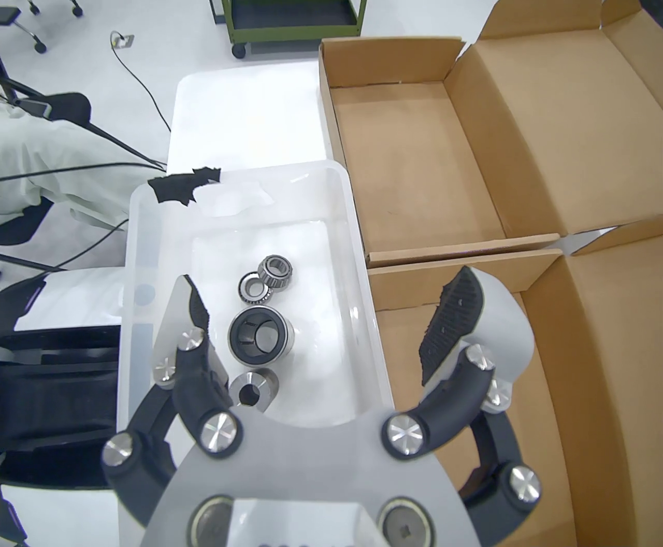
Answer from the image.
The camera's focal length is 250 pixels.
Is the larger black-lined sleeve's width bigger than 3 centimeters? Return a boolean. true
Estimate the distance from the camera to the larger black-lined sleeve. 22.1 centimeters
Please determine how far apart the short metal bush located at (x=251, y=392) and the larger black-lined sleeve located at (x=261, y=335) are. 4.8 centimeters
